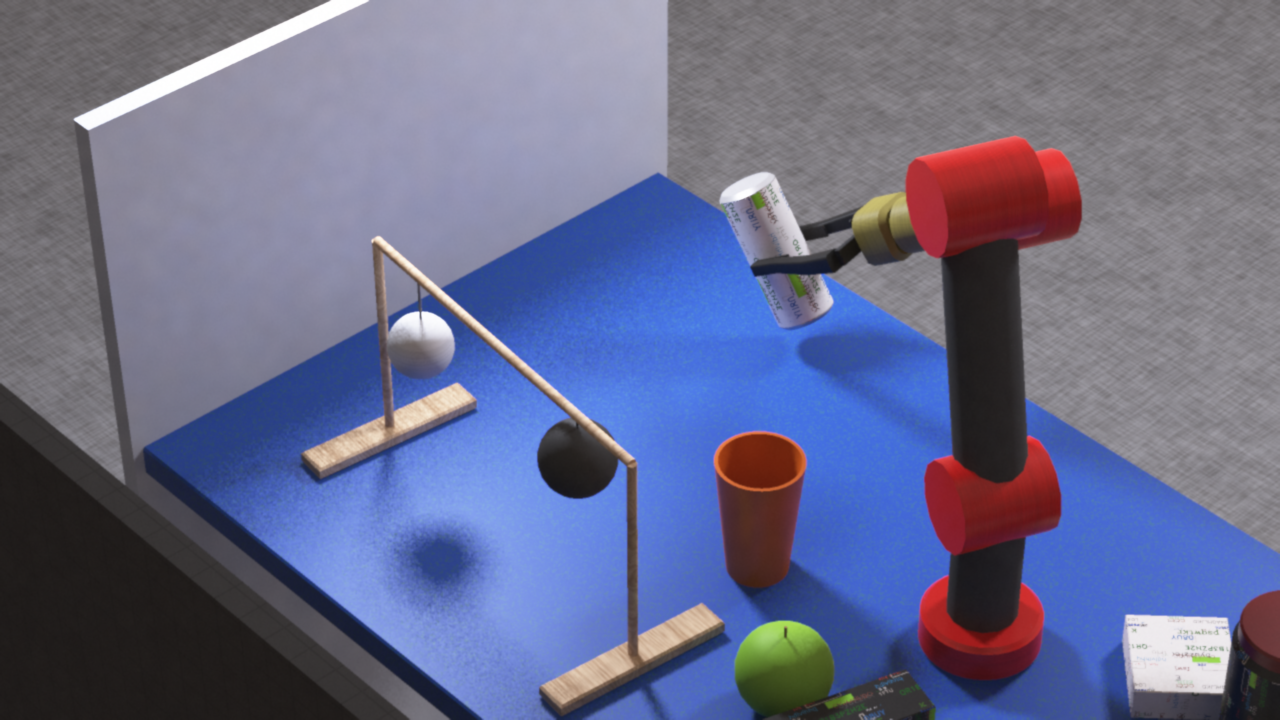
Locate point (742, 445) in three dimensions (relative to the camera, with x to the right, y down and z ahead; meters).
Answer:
(0.082, 0.069, 2.463)

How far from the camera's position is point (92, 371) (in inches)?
153.27

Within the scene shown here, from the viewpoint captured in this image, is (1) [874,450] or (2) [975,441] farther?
(1) [874,450]

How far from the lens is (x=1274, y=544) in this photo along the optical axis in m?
3.629

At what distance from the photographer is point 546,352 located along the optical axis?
2726 millimetres

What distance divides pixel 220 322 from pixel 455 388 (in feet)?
0.694

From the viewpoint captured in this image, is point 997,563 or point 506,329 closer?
point 997,563

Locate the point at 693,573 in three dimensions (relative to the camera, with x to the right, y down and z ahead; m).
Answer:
(0.044, 0.174, 2.498)

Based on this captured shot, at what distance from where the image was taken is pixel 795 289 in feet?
8.780

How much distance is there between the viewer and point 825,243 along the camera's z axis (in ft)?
13.465

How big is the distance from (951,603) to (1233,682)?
24.4 centimetres

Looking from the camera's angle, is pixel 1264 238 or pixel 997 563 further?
pixel 1264 238

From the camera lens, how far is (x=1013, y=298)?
2253 mm

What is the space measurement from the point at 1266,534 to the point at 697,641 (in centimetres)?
140.4

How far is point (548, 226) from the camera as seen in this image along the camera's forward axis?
2868 mm

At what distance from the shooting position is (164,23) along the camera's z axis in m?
4.542

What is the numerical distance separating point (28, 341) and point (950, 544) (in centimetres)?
191.3
